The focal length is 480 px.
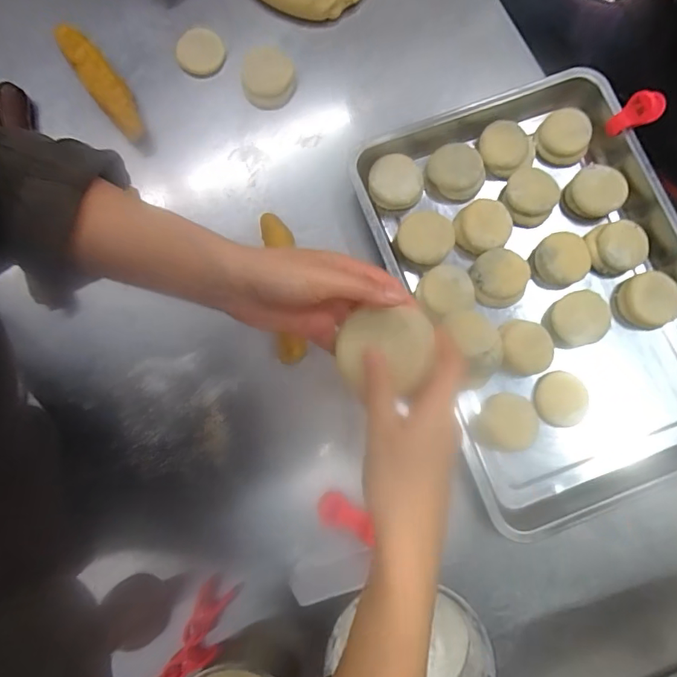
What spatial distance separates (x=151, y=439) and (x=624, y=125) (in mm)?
678

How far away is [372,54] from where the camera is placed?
64.0cm

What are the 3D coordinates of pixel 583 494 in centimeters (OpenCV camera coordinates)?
(27.1, 17.3, 52.8)

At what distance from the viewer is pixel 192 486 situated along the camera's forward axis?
1.829 ft

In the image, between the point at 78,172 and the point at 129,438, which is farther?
the point at 129,438

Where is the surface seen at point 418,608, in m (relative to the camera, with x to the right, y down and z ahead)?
(0.043, 0.145, 0.257)

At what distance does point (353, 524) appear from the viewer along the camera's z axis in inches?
20.71

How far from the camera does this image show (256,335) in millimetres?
609

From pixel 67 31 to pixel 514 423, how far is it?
2.435 feet

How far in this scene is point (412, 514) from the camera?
27.1 centimetres

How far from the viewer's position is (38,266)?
1.081 feet

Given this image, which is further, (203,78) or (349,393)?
(203,78)

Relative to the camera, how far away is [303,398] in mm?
568

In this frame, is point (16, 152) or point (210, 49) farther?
point (210, 49)

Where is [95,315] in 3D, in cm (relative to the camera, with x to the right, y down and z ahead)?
(-30.5, -2.9, 59.7)

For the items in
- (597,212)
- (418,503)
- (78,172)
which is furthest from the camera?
(597,212)

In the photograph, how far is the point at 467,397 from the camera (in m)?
0.575

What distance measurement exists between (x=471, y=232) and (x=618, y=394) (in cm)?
26.3

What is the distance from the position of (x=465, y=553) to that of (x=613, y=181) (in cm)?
47.8

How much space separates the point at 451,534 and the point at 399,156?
17.76 inches

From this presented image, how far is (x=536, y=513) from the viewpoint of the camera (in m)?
0.525

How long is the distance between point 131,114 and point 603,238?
61.6cm

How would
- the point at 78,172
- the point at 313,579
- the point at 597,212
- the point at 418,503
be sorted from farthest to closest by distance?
the point at 597,212
the point at 313,579
the point at 78,172
the point at 418,503
